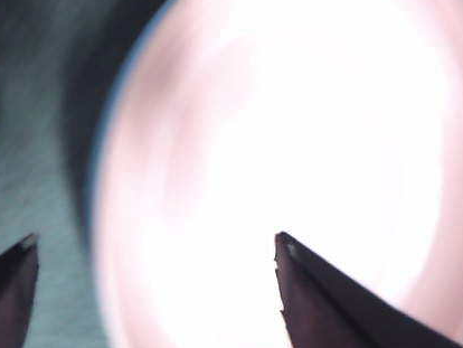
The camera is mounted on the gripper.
### What's the sideways correction so the jaws line up with the pink plate at column 311, row 93 in centimeters? Tell me briefly.
6.4 cm right, roughly.

### How far to go forward till I'm level with the pink plate at column 311, row 93 in centimeters? Tell me briefly.
9.9 cm or so.

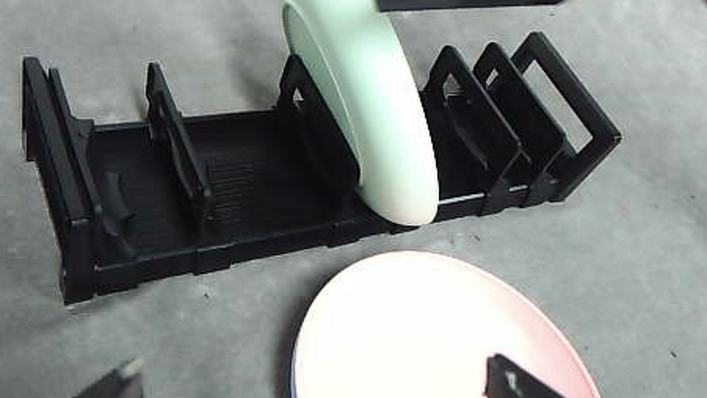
### What's the sideways correction so the jaws line up with the white plate at column 347, row 44 in centimeters? Tell me briefly.
1.5 cm right, roughly.

### How far to go forward till I'm level with the pink plate at column 400, row 334 in centimeters? Tell me briefly.
29.6 cm or so.

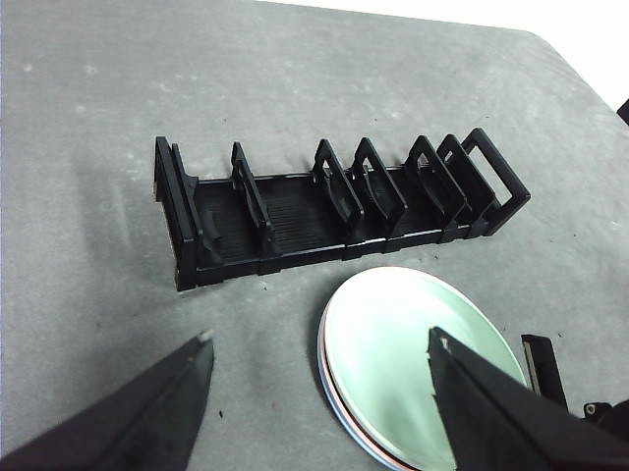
### What's the sideways correction so the jaws line up with the black dish rack at column 241, row 225 in centimeters? Tell me briefly.
8.5 cm left, roughly.

### How far to go forward till I'm level with the green plate at column 383, row 311 in centimeters? Tell me briefly.
29.2 cm or so.

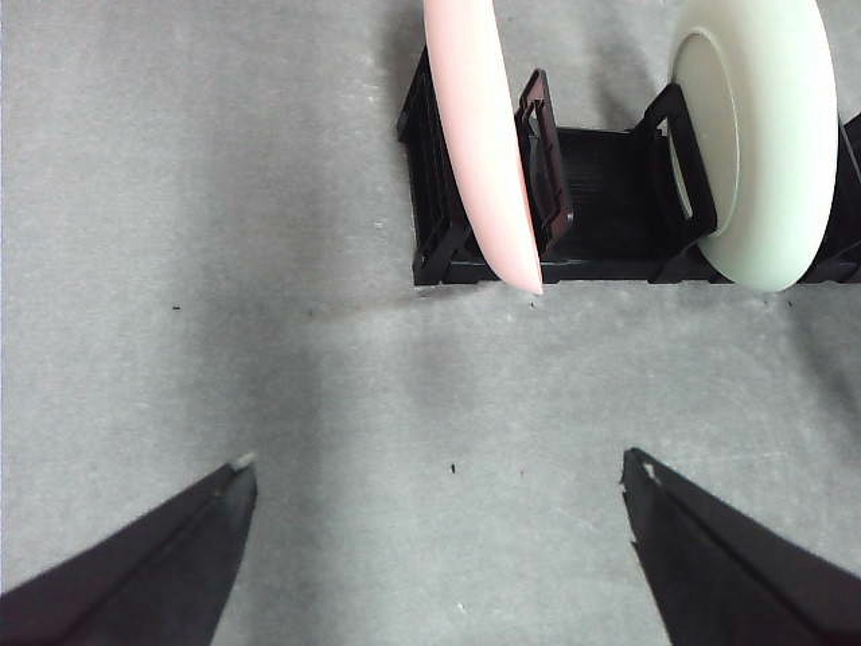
### What's the sideways correction so the jaws line up with the white plate at column 751, row 61 in centimeters? Tell me briefly.
14.8 cm right, roughly.

### How far to go forward till I'm level with the white plate at column 751, row 61 in centimeters? Tell me briefly.
21.5 cm or so.

